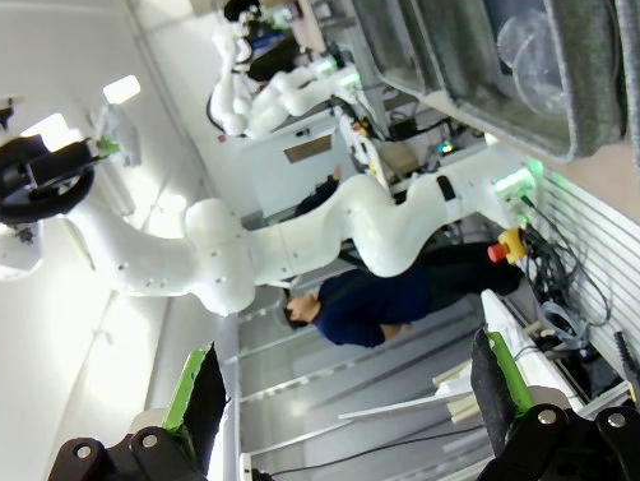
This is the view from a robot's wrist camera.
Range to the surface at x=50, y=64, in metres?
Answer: 2.907m
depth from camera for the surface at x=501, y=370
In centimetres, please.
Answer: 12.2cm
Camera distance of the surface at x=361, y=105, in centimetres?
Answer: 229.0cm
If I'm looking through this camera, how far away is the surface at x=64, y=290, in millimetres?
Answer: 2323mm
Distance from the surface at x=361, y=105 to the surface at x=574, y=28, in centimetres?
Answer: 206.2cm
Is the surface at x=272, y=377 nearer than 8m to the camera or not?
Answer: Yep
